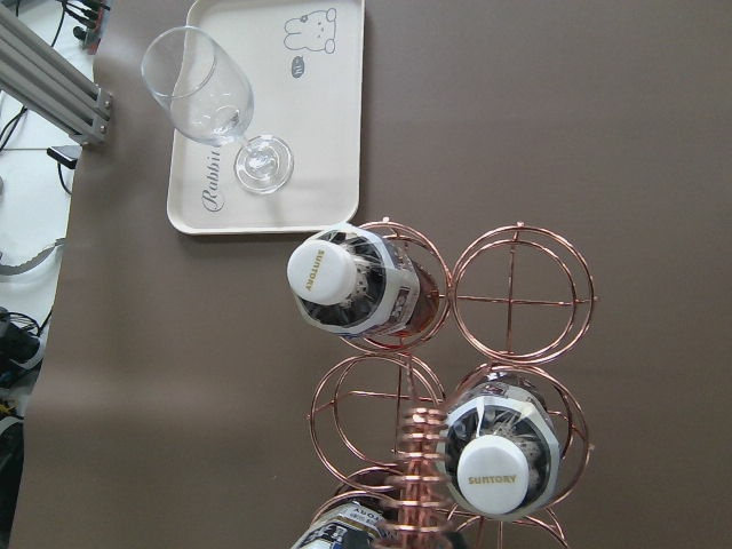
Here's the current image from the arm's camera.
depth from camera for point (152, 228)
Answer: 0.612 metres.
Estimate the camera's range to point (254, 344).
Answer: 0.567 metres.
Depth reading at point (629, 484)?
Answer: 0.484 metres.
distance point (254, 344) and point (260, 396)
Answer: 0.054 metres.
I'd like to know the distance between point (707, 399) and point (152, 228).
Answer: 0.598 metres.
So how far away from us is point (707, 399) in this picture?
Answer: 0.488 metres.
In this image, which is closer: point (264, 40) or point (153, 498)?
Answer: Point (153, 498).
